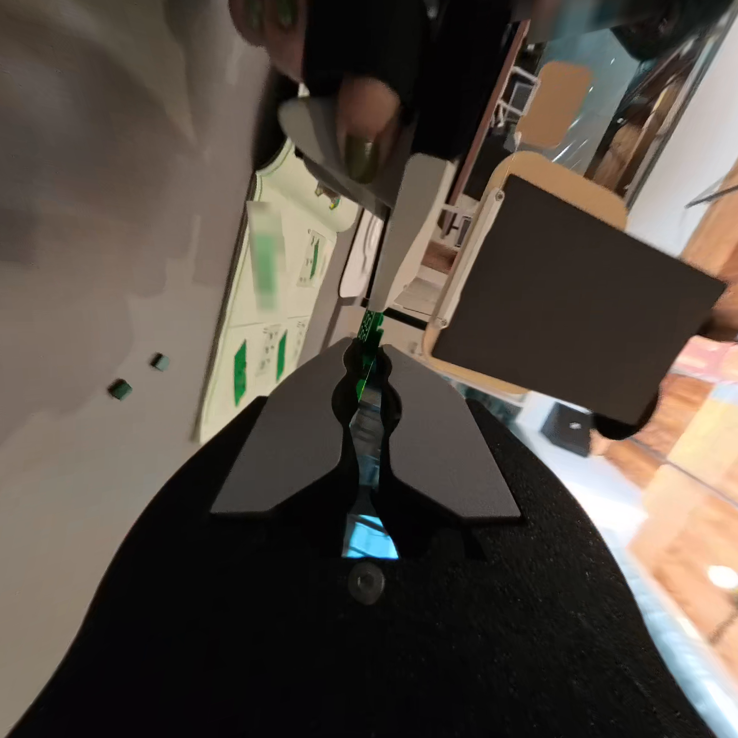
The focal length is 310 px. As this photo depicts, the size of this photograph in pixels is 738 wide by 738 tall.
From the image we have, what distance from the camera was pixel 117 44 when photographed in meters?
0.103

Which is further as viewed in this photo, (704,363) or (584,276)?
(704,363)

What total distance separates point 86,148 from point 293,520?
0.141 metres

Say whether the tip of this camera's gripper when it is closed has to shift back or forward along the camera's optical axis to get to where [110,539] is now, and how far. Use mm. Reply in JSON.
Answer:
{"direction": "forward", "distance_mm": 52}

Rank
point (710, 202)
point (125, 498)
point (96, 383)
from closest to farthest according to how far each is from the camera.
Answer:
point (96, 383) → point (125, 498) → point (710, 202)

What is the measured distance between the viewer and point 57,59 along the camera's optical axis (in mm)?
92

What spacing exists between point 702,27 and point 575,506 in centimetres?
17.6

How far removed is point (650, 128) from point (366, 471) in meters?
5.156

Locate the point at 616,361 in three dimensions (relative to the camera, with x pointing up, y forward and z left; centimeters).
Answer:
(1.4, 55.1, -44.1)

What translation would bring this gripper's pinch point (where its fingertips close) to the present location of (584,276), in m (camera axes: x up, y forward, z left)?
(0.138, 0.352, -0.344)

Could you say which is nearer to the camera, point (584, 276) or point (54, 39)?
point (54, 39)

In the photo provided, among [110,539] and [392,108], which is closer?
[392,108]

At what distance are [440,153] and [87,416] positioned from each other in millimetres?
186

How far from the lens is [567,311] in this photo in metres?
0.511

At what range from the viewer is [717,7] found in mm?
104

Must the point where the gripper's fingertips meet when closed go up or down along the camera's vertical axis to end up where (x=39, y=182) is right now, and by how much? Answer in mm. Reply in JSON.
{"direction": "up", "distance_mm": 50}

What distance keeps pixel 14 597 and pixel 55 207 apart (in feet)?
0.588

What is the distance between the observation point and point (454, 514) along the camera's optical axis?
2.49 inches

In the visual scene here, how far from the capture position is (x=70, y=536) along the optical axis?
0.165 metres

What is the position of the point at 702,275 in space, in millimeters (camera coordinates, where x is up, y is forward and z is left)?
(155, 514, -553)

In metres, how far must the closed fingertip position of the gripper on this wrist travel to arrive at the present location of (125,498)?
0.185

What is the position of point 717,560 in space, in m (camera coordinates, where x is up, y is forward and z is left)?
(-1.407, 2.268, -2.553)

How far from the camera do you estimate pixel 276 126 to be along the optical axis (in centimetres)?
19.3

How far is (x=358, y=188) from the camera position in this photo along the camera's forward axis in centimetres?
13.9

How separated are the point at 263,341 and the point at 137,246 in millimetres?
151

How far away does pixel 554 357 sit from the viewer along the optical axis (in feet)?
1.760

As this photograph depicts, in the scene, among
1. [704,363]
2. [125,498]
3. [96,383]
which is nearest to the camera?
[96,383]
